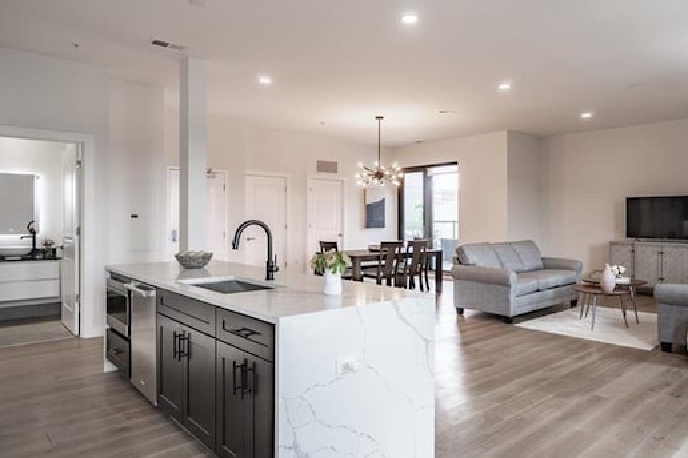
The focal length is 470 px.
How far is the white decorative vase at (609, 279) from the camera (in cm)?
539.1
